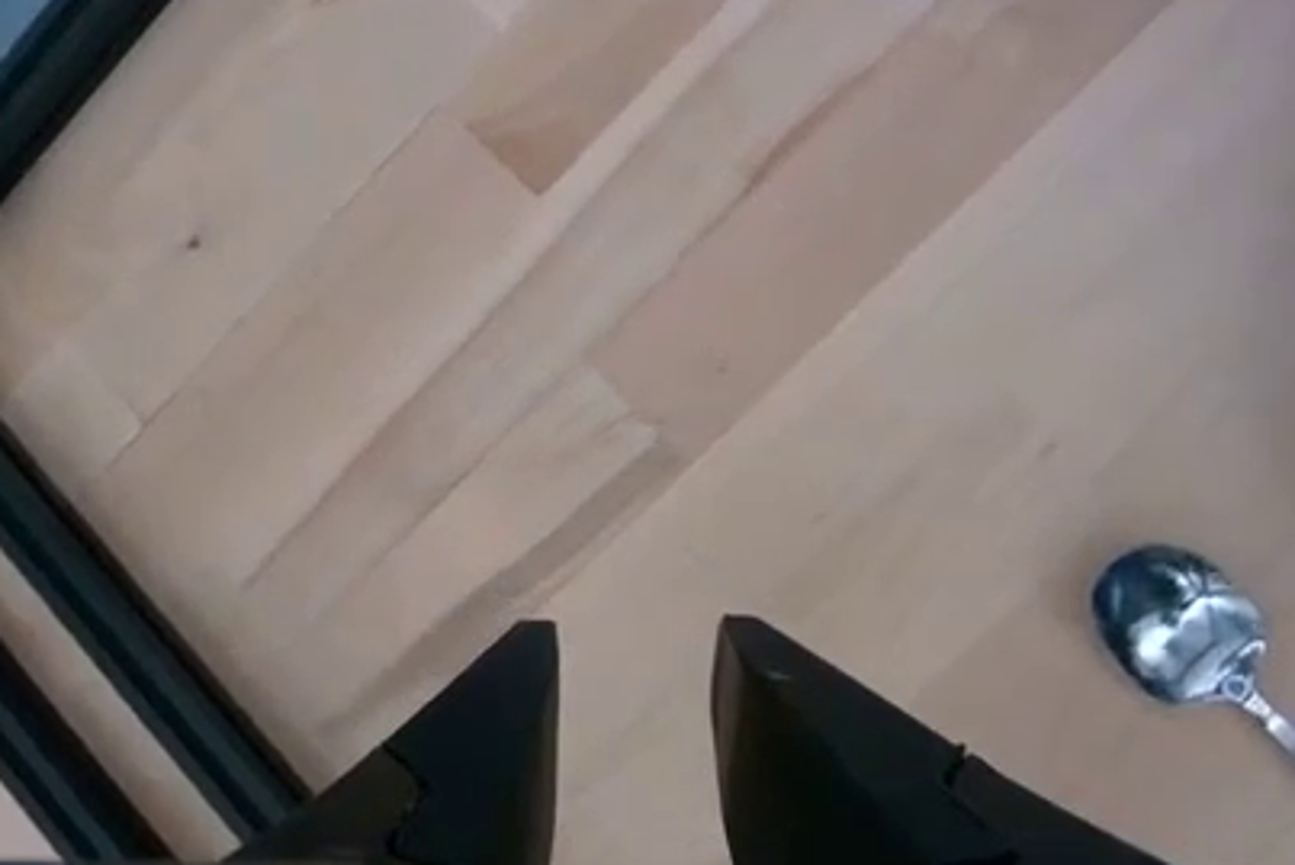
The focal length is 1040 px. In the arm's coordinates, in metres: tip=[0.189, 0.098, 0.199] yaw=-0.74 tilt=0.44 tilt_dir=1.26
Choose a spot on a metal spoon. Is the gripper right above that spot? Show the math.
Metal spoon: at (1184, 628)
Where the gripper would land: (705, 586)
Offset right in the picture ≈ 0.129 m
Offset up in the picture ≈ -0.011 m
Picture right, in the arm's axes = (cos(yaw), sin(yaw)) = (cos(-0.74), sin(-0.74)) = (0.738, -0.674)
Picture up, in the arm's axes = (-sin(yaw), cos(yaw)) = (0.674, 0.738)
Move = offset right × picture right + offset up × picture up = 0.129 × (0.738, -0.674) + (-0.011) × (0.674, 0.738) = (0.088, -0.095) m
Target = tip + move = (0.189, 0.098) + (0.088, -0.095) = (0.277, 0.003) m
Distance to move = √(0.088² + (-0.095)²) = 0.129 m
Lined up (within 0.02 m)? 0.129 ≥ 0.02, so no
